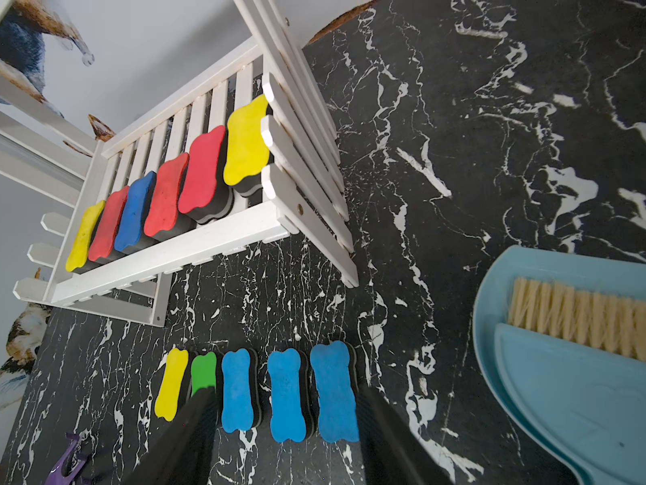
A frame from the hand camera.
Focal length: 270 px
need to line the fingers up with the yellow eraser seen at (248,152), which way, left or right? Left
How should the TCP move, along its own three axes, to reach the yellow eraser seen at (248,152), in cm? Left 2.8 centimeters, up 5.8 centimeters, forward 13.2 centimeters
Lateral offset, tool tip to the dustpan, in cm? Right 17.3 centimeters
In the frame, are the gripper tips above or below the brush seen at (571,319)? Below
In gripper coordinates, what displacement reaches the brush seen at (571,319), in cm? Right 18.8 centimeters, down 3.3 centimeters, forward 8.0 centimeters
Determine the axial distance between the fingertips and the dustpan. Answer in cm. Approximately 5.2 centimeters
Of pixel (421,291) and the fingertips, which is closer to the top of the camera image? Pixel (421,291)
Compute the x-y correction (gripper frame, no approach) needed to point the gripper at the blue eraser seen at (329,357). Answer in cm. Right 3.6 centimeters, down 10.3 centimeters
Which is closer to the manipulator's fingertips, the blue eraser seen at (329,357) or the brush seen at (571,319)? The blue eraser
